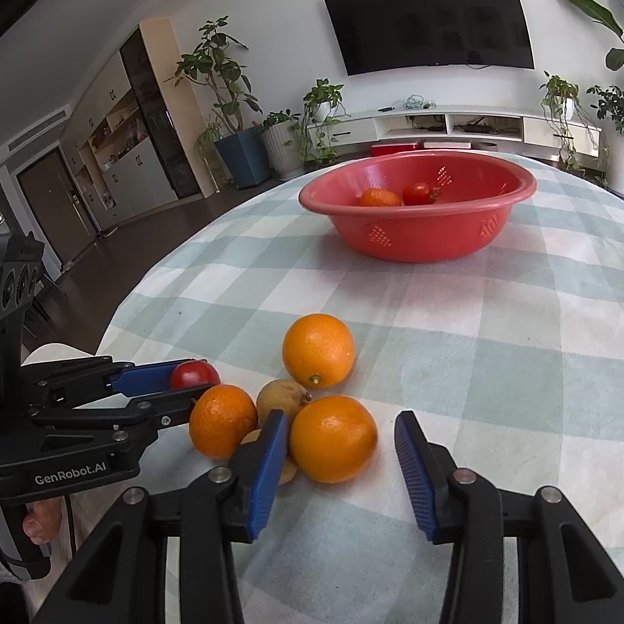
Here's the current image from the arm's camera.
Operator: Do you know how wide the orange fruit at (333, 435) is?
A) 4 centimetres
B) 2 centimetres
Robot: A)
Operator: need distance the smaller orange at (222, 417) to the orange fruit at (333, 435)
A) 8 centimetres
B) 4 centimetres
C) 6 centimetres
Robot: C)
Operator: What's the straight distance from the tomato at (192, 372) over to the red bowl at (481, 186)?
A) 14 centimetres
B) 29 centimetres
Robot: B)
